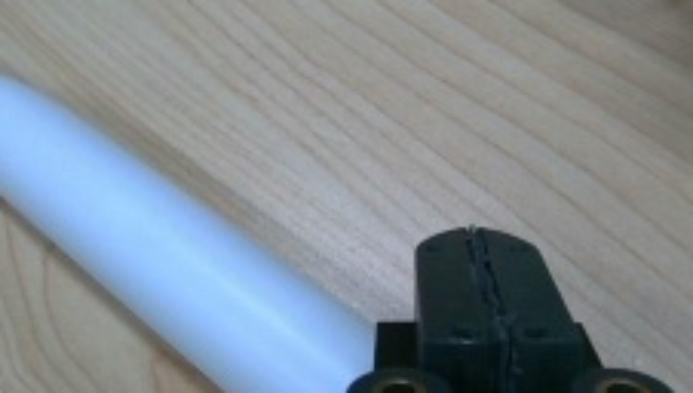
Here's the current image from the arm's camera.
Query: Depth to the point @ x=118, y=228, please. Report lengths in metres. Number only.
Result: 0.141
Query: Depth of the spot at x=213, y=231 from the viewer, in metres? Number only.
Result: 0.139
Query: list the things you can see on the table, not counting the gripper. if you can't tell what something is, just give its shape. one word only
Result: cylinder
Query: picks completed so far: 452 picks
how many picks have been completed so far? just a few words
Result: 452 picks
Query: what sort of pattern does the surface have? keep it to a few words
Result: wavy wood grain lines
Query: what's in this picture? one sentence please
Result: a smooth, pale bluish-white rounded object lies on a light wood surface, with a black gripper at the bottom of the view.
Query: Measure the spot at x=406, y=72 to the spot at x=4, y=56, straight line. Report lengths in metres. Number only.
Result: 0.116
